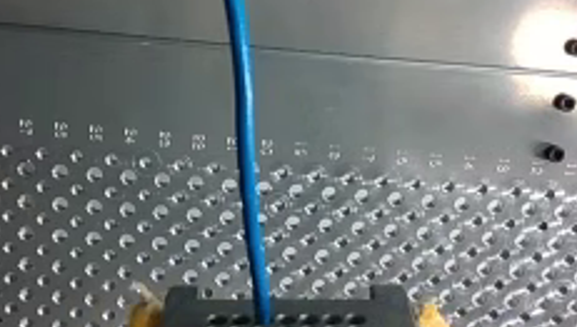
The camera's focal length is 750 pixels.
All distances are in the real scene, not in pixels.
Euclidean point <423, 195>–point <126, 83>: 186 mm
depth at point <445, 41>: 430 mm
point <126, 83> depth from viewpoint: 431 mm
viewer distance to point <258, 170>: 444 mm
